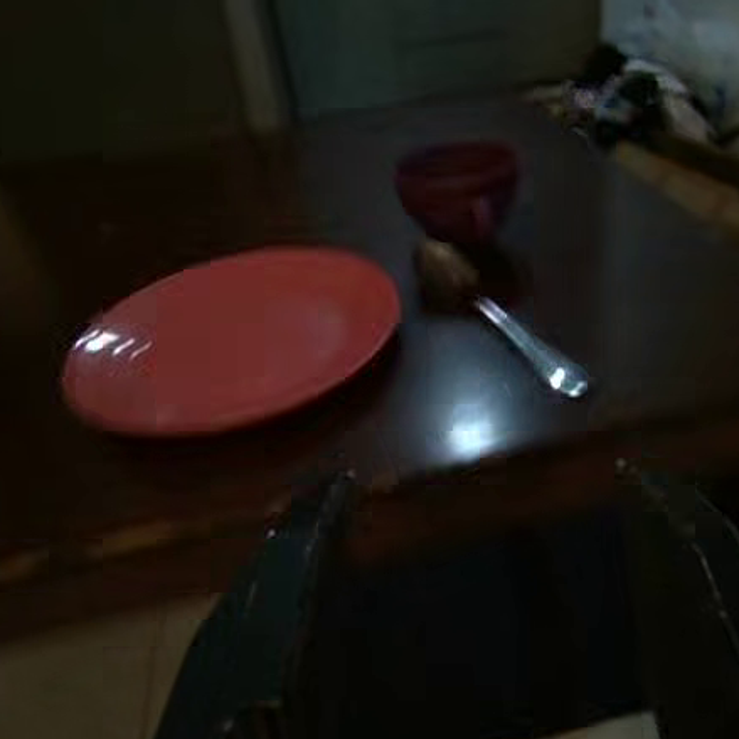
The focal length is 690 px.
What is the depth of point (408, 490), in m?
0.332
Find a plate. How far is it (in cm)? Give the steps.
Location: (281, 349)
Opposite edges: (62, 390), (398, 295)
Apparent size = sqrt((398 - 62)**2 + (390 - 295)**2) = 349 px
Physical size ~ 21.0 cm
Distance from the camera = focal length * physical size / apparent size = 690 * 21.0 / 349 = 41.5 cm
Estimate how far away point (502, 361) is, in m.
0.404
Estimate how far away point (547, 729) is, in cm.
87.0
